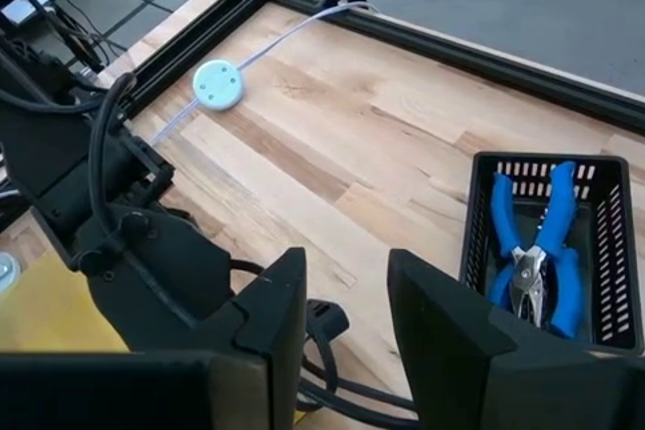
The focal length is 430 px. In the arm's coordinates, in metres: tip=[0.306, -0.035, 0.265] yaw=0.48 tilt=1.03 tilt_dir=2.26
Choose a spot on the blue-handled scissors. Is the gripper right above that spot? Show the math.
Blue-handled scissors: pixel (536, 250)
Where the gripper would land: (441, 426)
Offset right in the image ~ 0.094 m
Offset up in the image ~ 0.113 m
Image right, in the arm's axes = (cos(yaw), sin(yaw)) = (cos(0.48), sin(0.48)) = (0.887, 0.462)
Image up, in the arm's axes = (-sin(yaw), cos(yaw)) = (-0.462, 0.887)
Move = offset right * image right + offset up * image up = 0.094 * (0.887, 0.462) + 0.113 * (-0.462, 0.887) = (0.031, 0.144) m
New position = tip + move = (0.306, -0.035) + (0.031, 0.144) = (0.337, 0.109) m
Distance to move = sqrt(0.031**2 + 0.144**2) = 0.147 m
Lined up (within 0.02 m)? 0.147 >= 0.02, so no
